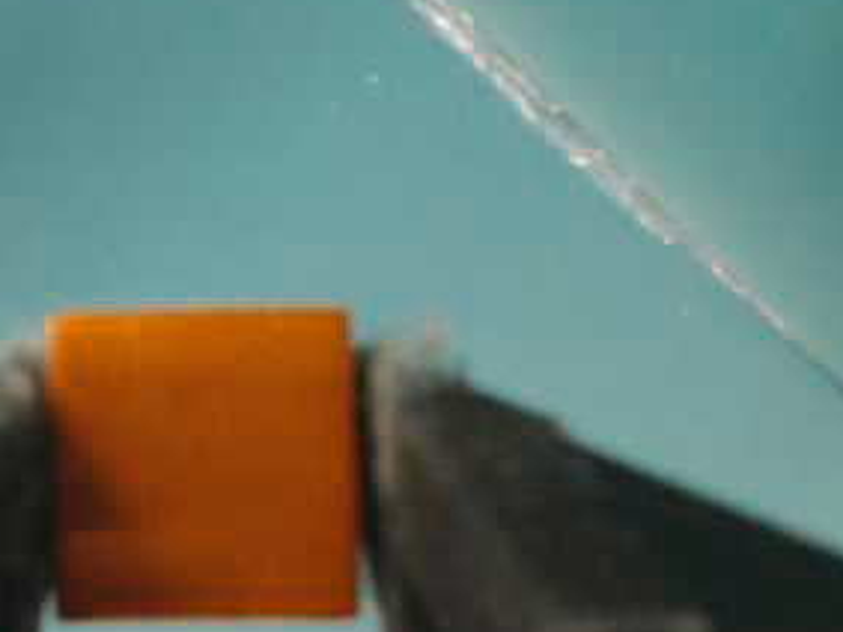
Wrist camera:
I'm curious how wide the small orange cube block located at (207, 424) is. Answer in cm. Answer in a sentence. The span of the small orange cube block located at (207, 424) from edge to edge is 2.2 centimeters.
